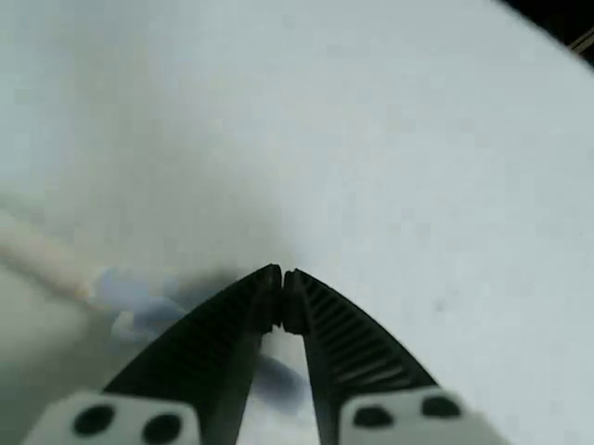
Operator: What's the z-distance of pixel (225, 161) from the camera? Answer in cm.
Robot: 16.7 cm or so.
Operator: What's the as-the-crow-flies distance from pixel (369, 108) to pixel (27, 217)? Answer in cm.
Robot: About 14.1 cm.
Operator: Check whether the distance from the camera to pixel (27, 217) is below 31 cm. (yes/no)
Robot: Yes
